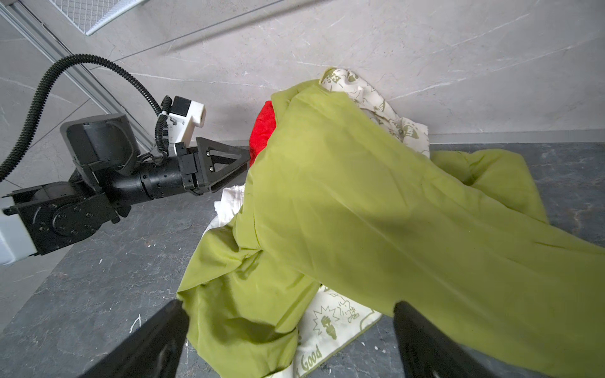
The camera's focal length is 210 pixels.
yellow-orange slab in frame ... False.
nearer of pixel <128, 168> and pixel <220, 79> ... pixel <128, 168>
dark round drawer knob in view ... False.
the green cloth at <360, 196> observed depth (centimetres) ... 21.0
